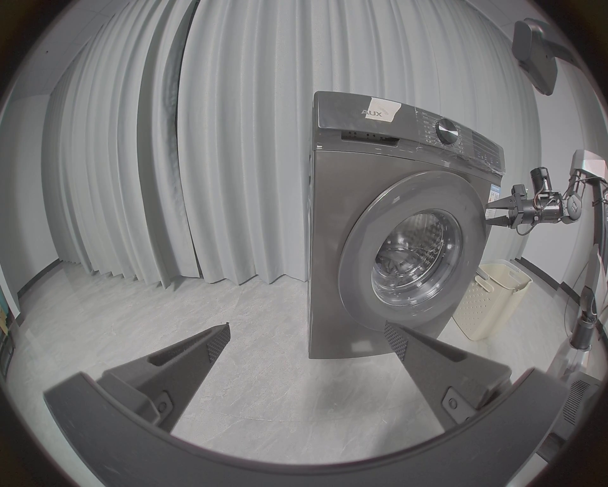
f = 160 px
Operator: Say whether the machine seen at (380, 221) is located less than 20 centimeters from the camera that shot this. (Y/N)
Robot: N
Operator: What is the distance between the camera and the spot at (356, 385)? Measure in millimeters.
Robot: roughly 471 millimeters
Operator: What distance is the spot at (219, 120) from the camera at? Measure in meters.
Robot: roughly 0.643 meters
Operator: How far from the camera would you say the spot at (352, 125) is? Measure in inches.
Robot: roughly 10.1 inches
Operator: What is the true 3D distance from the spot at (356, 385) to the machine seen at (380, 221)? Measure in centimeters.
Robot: roughly 59.1 centimeters
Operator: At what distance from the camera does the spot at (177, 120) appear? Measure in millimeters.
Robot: roughly 595 millimeters
